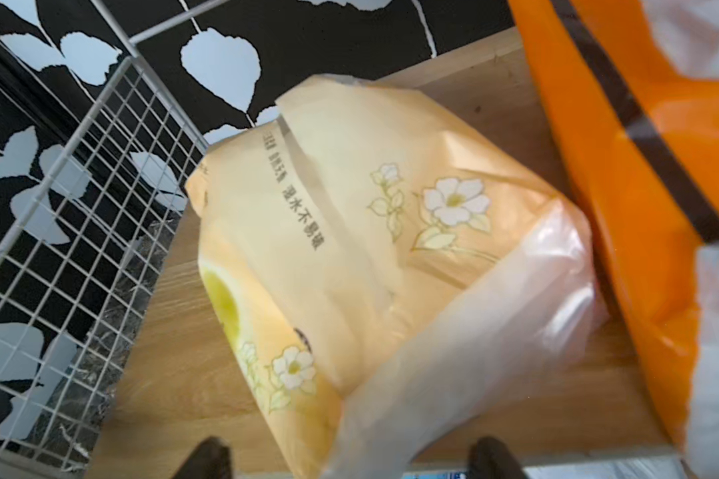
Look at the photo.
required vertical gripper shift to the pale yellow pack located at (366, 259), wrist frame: Up by 0.9 inches
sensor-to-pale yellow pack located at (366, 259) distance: 4.6 inches
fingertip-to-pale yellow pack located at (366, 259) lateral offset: Right by 0.2 inches
